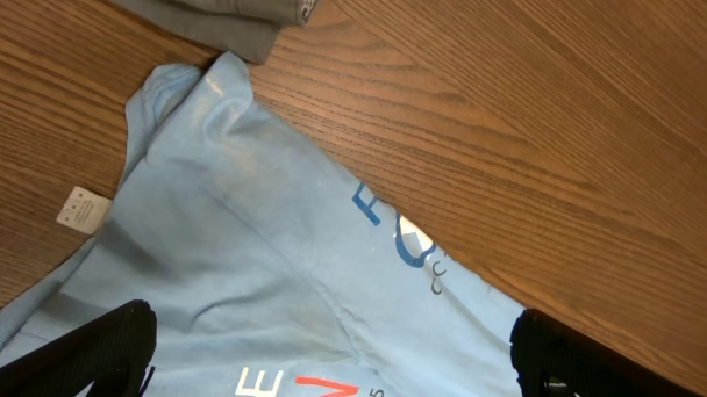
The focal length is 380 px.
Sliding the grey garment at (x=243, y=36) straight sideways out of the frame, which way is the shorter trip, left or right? left
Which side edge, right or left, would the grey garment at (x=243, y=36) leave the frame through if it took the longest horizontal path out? right
